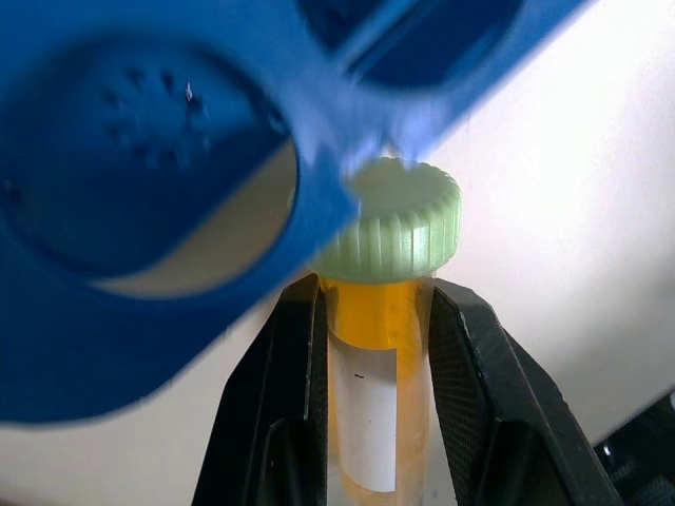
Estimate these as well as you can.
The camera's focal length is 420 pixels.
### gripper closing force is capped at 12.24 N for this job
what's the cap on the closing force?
12.24 N

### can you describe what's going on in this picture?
two black gripper fingers are around an orange, see-through bottle with a pale green cap and a white label. a blue plastic piece with round openings fills the upper left, close to the camera. the surface behind is pale, with something dark at the lower right.

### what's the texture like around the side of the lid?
it has vertical ridges running all the way around its side.

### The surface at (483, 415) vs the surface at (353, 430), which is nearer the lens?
the surface at (483, 415)

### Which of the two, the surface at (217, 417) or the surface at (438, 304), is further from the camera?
the surface at (438, 304)

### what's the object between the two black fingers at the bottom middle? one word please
bottle

